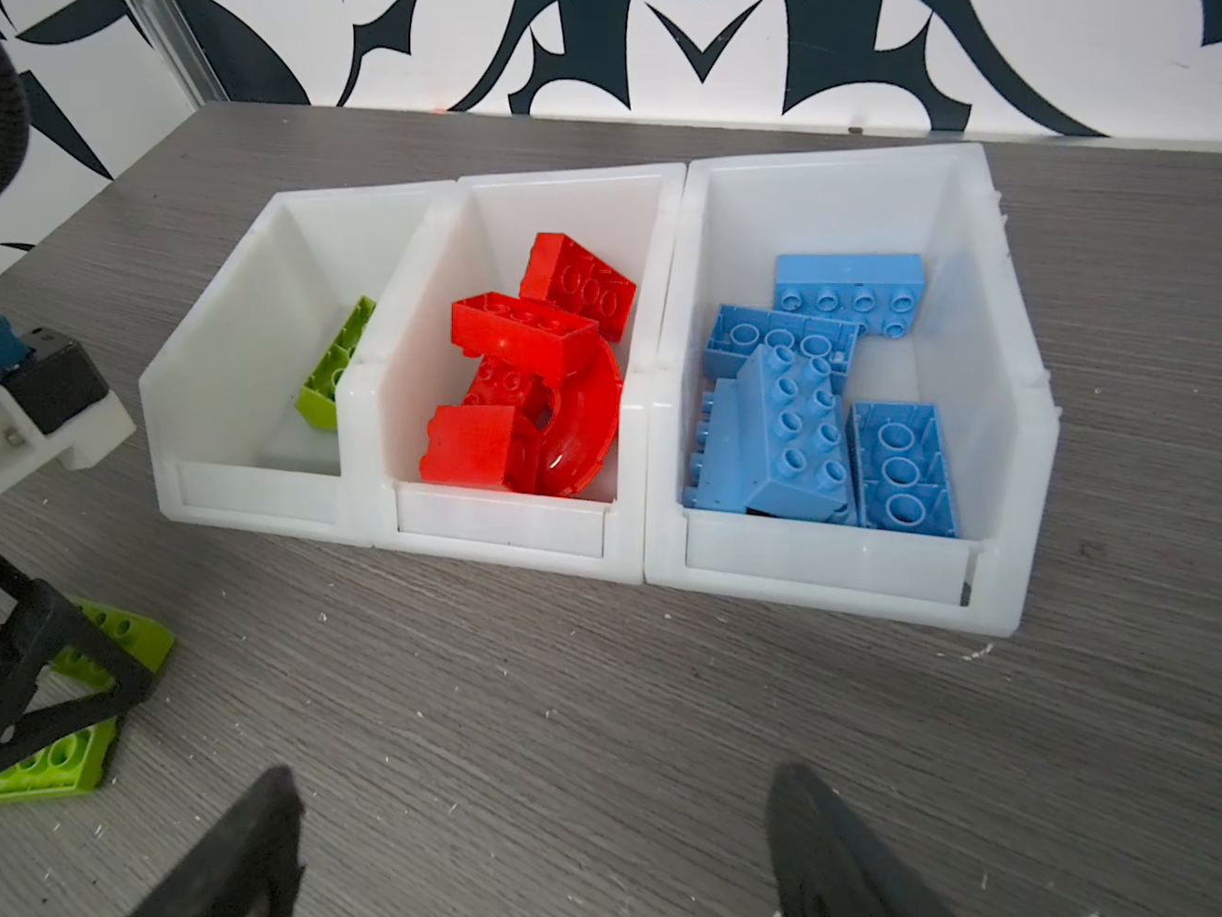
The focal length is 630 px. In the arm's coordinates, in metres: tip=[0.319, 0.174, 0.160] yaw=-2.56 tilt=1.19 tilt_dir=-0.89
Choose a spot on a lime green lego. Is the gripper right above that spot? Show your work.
Lime green lego: pixel (313, 381)
Spot straight below the gripper: (647, 911)
Gap right in the picture ≈ -0.154 m
Gap up in the picture ≈ 0.228 m
Picture right, in the arm's axes = (cos(yaw), sin(yaw)) = (cos(-2.56), sin(-2.56)) = (-0.836, -0.549)
Picture up, in the arm's axes = (-sin(yaw), cos(yaw)) = (0.549, -0.836)
Move = gap right × picture right + gap up × picture up = -0.154 × (-0.836, -0.549) + 0.228 × (0.549, -0.836) = (0.254, -0.106) m
Goal = tip + move = (0.319, 0.174) + (0.254, -0.106) = (0.573, 0.068) m
Distance to move = √(0.254² + (-0.106)²) = 0.275 m
Lined up (within 0.02 m)? 0.275 ≥ 0.02, so no
